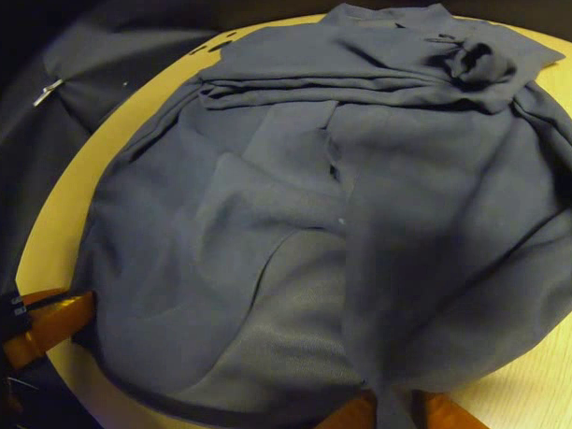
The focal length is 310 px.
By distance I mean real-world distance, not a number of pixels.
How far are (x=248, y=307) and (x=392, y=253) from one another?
0.092 m

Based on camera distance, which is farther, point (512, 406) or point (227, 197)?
point (227, 197)

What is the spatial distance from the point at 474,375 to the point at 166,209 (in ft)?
0.850

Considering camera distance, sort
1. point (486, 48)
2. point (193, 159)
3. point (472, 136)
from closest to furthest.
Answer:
point (486, 48)
point (472, 136)
point (193, 159)

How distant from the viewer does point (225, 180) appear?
0.612 feet

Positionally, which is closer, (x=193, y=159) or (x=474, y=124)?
(x=474, y=124)

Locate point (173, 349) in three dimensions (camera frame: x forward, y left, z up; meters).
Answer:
(0.176, 0.085, -0.094)

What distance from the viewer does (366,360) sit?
0.422ft

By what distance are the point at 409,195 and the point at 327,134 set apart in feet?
0.296

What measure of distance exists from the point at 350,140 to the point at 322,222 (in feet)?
0.273

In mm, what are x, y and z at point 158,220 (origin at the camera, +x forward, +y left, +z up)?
(246, 113, 0)

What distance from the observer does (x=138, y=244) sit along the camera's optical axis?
24.2 cm

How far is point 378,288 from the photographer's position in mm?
146

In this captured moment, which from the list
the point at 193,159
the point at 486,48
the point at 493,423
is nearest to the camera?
the point at 493,423

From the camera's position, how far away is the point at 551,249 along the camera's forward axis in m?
0.115

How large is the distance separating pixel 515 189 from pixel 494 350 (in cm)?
11.8

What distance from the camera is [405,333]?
129mm

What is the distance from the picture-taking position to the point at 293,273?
17.1cm

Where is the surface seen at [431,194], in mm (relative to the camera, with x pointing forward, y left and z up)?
(167, -87, 16)

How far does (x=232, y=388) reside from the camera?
15.1cm

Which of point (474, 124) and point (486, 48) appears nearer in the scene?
point (486, 48)

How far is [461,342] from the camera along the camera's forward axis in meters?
0.109

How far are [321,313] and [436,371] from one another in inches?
2.75
